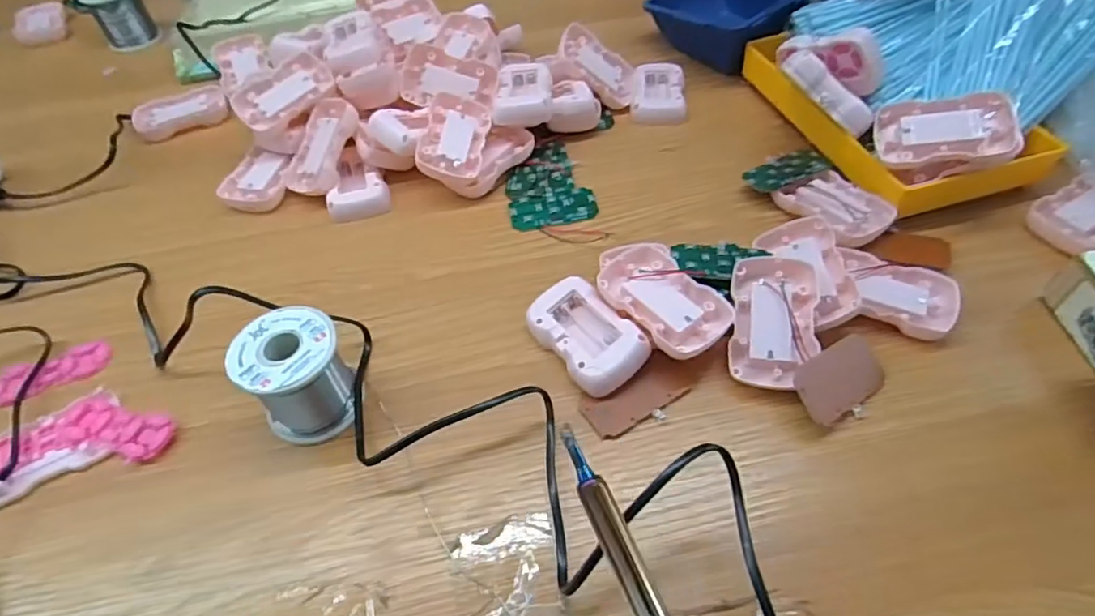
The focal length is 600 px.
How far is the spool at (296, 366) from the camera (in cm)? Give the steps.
Edge pixels: (295, 305), (295, 444)
Real span ≈ 8.7 cm
Span in pixels = 444 - 305 = 139 px
Distance = focal length × real span / span in pixels = 600 × 8.7 / 139 = 37.6 cm
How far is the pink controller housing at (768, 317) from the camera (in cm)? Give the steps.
Edge pixels: (773, 255), (773, 390)
Real span ≈ 8.9 cm
Span in pixels = 390 - 255 = 135 px
Distance = focal length × real span / span in pixels = 600 × 8.9 / 135 = 39.6 cm
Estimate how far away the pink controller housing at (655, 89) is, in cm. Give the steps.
Edge pixels: (659, 62), (659, 124)
Real span ≈ 6.1 cm
Span in pixels = 124 - 62 = 62 px
Distance = focal length × real span / span in pixels = 600 × 6.1 / 62 = 59.0 cm
